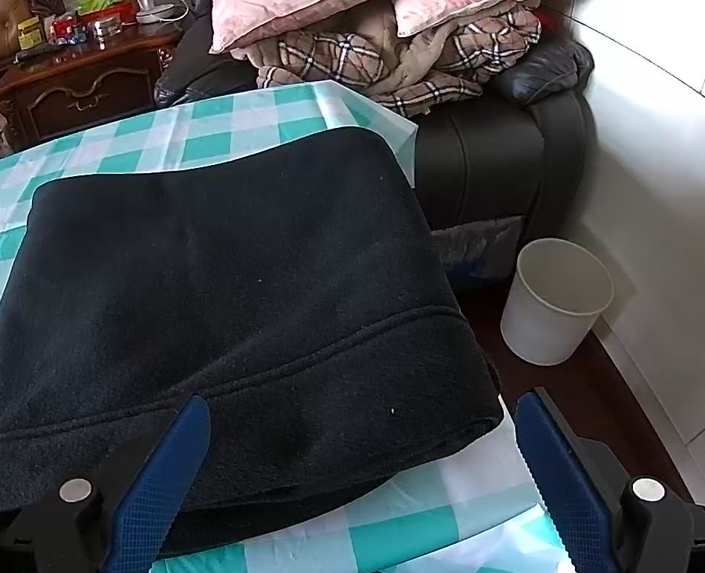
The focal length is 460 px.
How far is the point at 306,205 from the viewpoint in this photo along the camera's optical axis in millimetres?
270

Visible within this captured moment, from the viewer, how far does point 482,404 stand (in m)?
0.180

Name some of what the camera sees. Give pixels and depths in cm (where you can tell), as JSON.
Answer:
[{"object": "white bin", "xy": [555, 299]}, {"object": "black armchair", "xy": [497, 157], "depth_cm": 80.3}]

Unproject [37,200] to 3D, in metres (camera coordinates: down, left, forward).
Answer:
(-0.068, 0.254, 0.300)

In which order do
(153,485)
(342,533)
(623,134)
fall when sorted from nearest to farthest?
1. (153,485)
2. (342,533)
3. (623,134)

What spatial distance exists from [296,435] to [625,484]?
0.132 m

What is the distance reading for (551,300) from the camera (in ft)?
3.260

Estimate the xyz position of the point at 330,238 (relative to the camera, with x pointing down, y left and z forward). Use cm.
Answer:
(-2.6, 1.2, 25.1)

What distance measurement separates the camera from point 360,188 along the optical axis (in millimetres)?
266

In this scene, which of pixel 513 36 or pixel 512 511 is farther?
pixel 513 36

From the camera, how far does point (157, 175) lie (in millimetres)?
302

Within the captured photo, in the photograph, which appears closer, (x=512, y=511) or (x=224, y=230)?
(x=512, y=511)

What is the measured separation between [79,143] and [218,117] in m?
0.204

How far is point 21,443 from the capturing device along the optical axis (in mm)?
177

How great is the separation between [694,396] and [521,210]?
545mm

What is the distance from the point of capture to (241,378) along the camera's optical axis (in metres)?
0.198

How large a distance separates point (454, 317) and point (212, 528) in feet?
0.512

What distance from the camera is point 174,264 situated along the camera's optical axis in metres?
0.253
